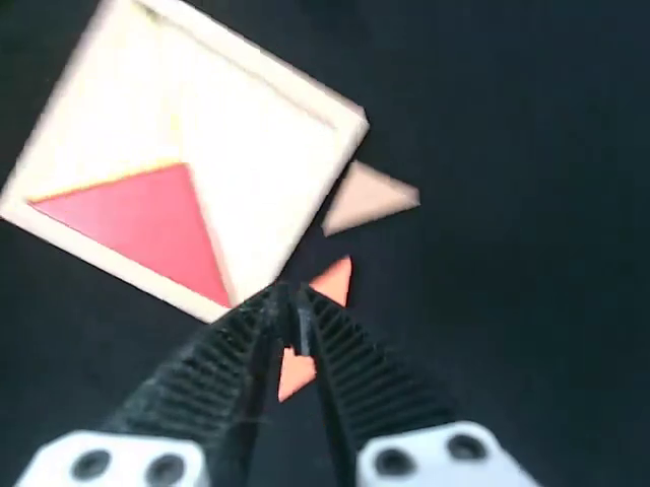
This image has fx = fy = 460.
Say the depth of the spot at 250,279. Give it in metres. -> I'd estimate 0.212 metres.
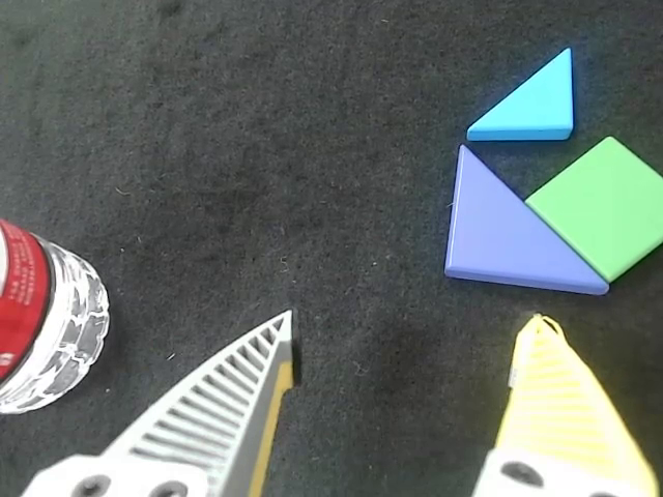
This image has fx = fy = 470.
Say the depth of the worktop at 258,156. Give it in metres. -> I'd estimate 0.189 metres.
